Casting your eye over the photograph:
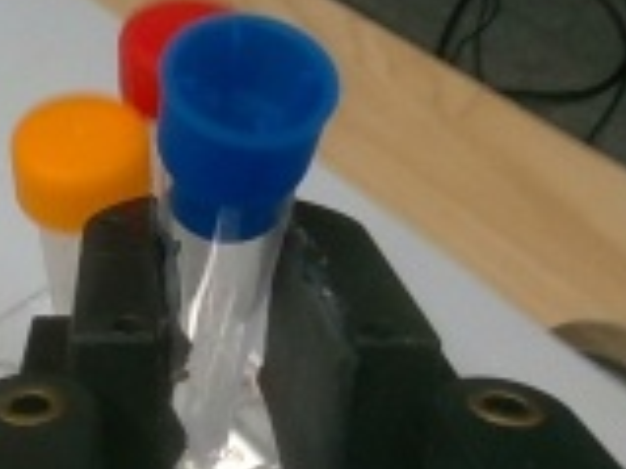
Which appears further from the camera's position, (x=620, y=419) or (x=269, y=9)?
(x=269, y=9)

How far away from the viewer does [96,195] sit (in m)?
0.118

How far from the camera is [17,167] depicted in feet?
0.392

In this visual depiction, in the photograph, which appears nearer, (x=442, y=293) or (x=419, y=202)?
(x=442, y=293)

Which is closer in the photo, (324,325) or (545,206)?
(324,325)

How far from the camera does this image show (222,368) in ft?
0.305

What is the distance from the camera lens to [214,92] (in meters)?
0.068

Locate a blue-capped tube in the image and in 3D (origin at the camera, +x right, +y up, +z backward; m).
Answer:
[226, 246], at (-0.008, -0.001, -0.082)

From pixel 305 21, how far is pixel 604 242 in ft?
0.512

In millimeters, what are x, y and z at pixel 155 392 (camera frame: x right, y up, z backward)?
(-14, -14, -75)

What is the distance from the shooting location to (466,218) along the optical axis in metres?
0.313

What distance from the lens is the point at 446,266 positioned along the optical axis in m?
0.275

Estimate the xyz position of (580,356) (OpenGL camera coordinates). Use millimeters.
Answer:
(72, -34, -259)

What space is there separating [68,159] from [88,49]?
226 millimetres

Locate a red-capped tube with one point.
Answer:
(151, 53)

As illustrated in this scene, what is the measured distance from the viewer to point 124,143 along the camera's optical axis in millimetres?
121

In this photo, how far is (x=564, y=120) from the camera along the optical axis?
1.313 m

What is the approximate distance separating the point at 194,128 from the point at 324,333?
0.026 metres
